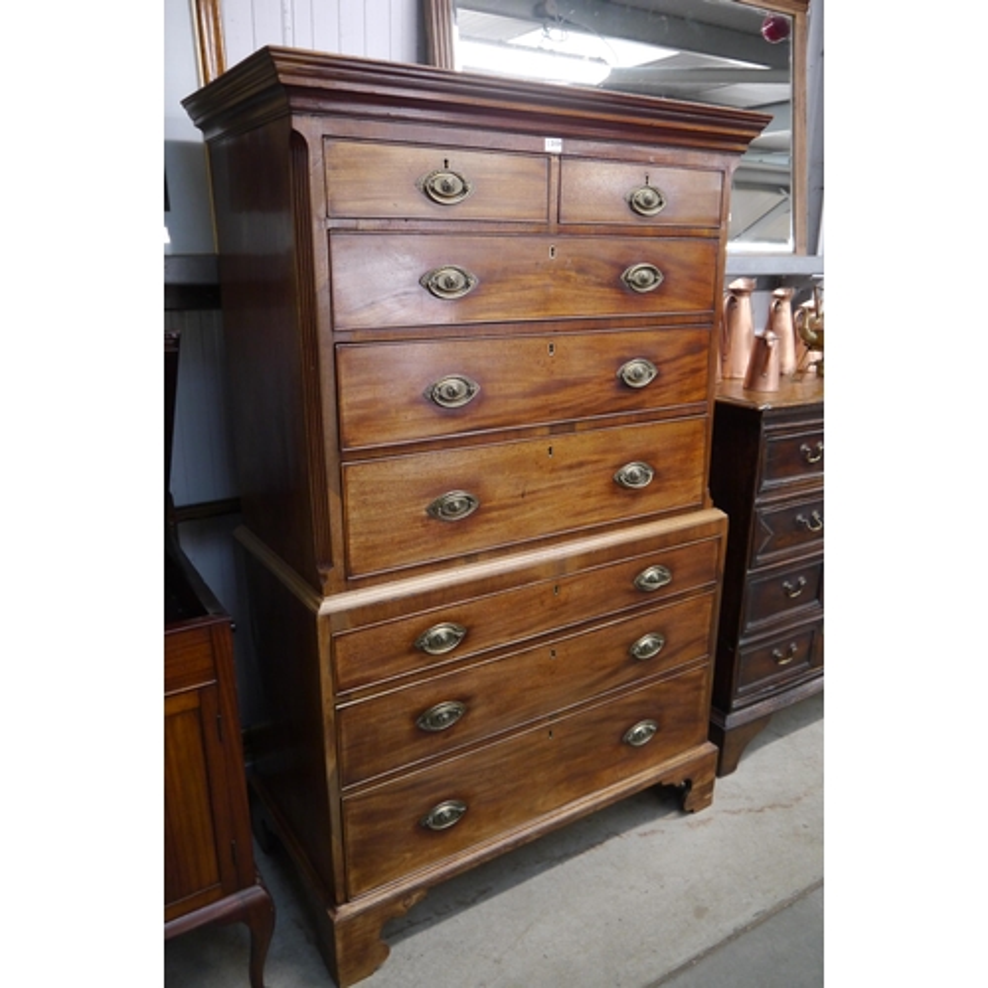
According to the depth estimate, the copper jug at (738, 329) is 3.2 m from the camera.
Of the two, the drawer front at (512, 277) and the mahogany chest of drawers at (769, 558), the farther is the mahogany chest of drawers.
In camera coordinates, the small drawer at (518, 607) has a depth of 2.5 m.
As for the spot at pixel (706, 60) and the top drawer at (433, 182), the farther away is the spot at pixel (706, 60).
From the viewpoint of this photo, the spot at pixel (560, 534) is 2.5 m away.
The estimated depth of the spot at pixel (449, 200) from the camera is 2.2 m.
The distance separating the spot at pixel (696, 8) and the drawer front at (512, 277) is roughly 1.3 m.
